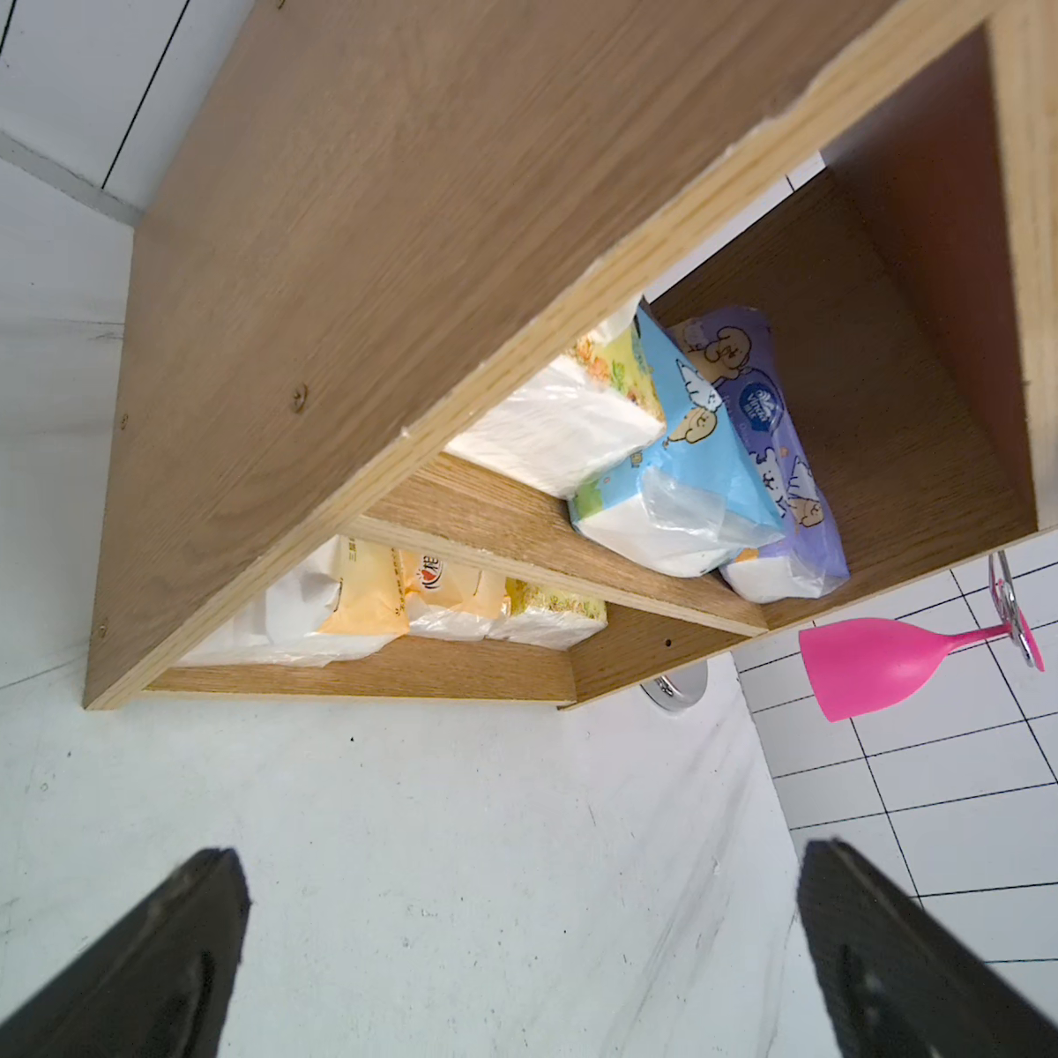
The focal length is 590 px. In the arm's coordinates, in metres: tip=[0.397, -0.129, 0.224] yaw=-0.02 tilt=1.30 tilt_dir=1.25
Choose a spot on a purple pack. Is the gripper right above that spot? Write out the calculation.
Purple pack: at (797, 567)
Where the gripper would land: (63, 973)
Error right in the image ~ 0.191 m
Error up in the image ~ 0.154 m
Image right, in the arm's axes = (cos(yaw), sin(yaw)) = (cos(-0.02), sin(-0.02)) = (1.000, -0.020)
Image up, in the arm's axes = (-sin(yaw), cos(yaw)) = (0.020, 1.000)
Move = error right * image right + error up * image up = 0.191 * (1.000, -0.020) + 0.154 * (0.020, 1.000) = (0.194, 0.150) m
Goal = tip + move = (0.397, -0.129) + (0.194, 0.150) = (0.591, 0.021) m
Distance to move = sqrt(0.194**2 + 0.150**2) = 0.245 m
Lined up (within 0.02 m)? 0.245 >= 0.02, so no
